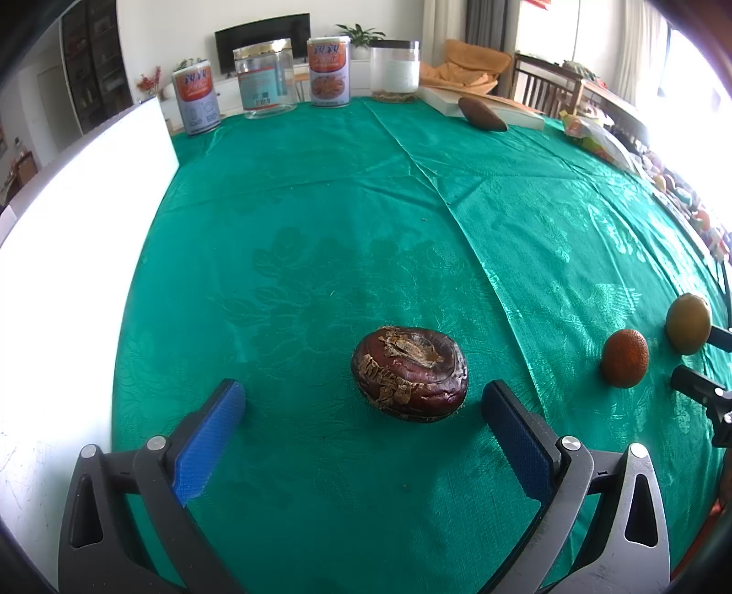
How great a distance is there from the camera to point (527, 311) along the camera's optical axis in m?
0.136

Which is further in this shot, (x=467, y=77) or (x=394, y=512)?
(x=467, y=77)

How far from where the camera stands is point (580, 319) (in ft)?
0.435

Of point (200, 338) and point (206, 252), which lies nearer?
point (200, 338)

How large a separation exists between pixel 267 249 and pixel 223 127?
0.330 metres

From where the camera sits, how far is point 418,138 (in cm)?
27.4

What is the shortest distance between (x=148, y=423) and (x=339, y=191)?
0.643 feet

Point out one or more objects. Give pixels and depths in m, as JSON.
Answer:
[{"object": "green patterned tabletop", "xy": [320, 229], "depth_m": 0.174}]

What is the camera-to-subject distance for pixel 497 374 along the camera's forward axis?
0.116m

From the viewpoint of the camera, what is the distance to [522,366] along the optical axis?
0.385 feet

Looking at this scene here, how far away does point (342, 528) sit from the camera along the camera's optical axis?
0.262ft

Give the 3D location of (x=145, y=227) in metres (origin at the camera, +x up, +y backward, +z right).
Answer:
(0.063, -0.178, -0.182)

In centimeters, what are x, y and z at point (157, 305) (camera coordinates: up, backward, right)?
(-0.2, -14.0, -12.5)

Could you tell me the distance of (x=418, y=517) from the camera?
0.082m

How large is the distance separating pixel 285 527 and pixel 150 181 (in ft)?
0.923

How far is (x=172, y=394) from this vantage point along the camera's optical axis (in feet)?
0.358

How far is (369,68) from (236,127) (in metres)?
0.250

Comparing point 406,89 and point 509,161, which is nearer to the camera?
point 509,161
